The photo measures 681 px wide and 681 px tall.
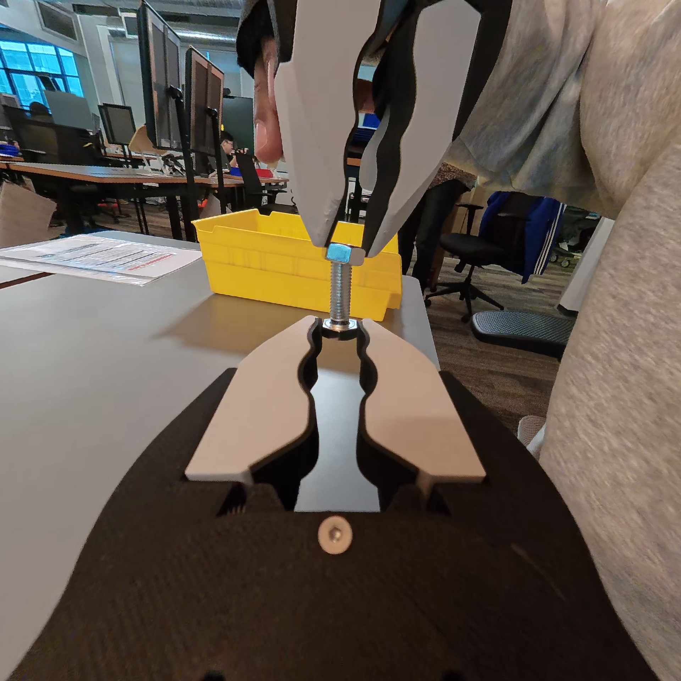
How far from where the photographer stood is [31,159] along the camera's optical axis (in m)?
2.286

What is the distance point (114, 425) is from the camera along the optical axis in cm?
21.5

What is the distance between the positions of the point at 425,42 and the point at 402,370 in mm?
115

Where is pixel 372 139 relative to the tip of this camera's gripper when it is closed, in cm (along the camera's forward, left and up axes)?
(0.3, -1.8, 9.4)

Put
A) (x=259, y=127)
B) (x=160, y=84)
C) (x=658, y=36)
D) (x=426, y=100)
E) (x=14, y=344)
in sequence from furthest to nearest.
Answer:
(x=160, y=84) > (x=14, y=344) > (x=658, y=36) > (x=259, y=127) > (x=426, y=100)

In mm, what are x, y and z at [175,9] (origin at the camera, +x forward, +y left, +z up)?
(4092, 2359, 4742)

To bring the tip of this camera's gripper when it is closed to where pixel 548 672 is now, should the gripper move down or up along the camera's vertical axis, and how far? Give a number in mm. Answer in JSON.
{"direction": "down", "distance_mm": 52}

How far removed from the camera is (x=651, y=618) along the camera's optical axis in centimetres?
12.1

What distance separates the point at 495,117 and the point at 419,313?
10.57 inches

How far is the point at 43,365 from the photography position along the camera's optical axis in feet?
0.859

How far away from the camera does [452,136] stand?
115 millimetres

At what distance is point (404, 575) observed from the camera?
45 millimetres

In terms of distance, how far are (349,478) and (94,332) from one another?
1.052 feet

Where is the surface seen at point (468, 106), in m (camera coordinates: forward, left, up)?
(0.113, -0.051, 0.093)

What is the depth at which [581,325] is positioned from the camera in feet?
0.622

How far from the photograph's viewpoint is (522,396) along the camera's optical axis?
1505 mm

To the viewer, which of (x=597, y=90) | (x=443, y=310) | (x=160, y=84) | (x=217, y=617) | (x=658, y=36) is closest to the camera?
(x=217, y=617)

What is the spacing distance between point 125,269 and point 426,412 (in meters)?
0.582

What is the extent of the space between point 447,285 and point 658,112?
98.23 inches

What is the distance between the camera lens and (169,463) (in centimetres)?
6.6

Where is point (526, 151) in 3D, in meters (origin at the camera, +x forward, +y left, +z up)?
(0.270, -0.176, 0.178)

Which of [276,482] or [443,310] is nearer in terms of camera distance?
[276,482]

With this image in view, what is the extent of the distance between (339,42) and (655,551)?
226 mm

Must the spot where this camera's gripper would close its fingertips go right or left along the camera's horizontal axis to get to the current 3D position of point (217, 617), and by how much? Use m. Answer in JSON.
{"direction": "left", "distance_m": 0.016}

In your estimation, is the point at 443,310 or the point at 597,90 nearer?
the point at 597,90

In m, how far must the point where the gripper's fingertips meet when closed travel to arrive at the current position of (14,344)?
0.350

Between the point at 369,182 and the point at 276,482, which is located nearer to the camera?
the point at 276,482
